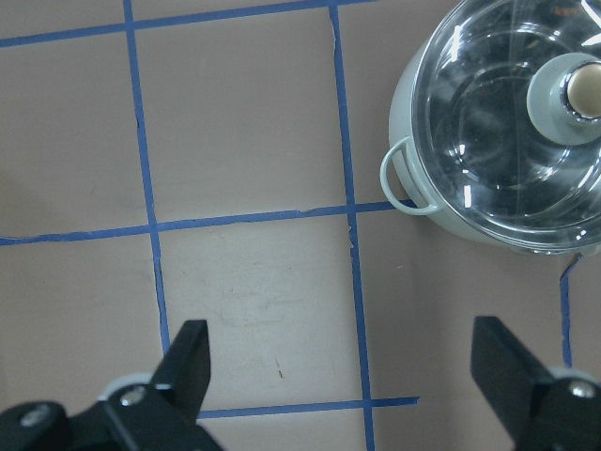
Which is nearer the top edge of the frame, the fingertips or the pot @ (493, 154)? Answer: The pot @ (493, 154).
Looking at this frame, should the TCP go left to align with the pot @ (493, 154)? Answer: No.
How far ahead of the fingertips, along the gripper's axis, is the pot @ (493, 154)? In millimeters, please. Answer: Approximately 308 mm.
